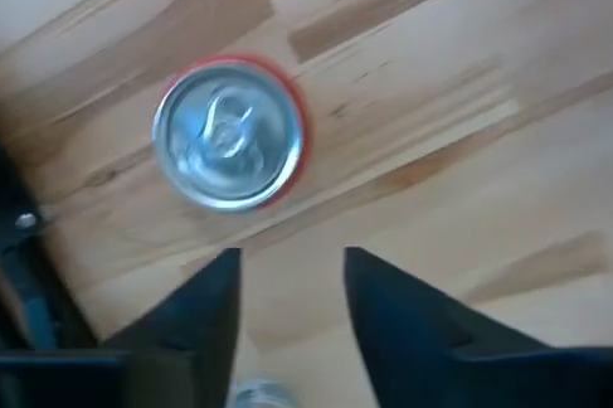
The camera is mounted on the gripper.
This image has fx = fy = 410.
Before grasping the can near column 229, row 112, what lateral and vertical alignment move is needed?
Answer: Left 2.1 cm / up 3.3 cm.
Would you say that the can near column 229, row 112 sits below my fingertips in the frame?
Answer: No.
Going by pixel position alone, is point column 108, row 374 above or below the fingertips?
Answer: Below.
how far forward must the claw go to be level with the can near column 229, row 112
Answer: Approx. 5.4 cm.
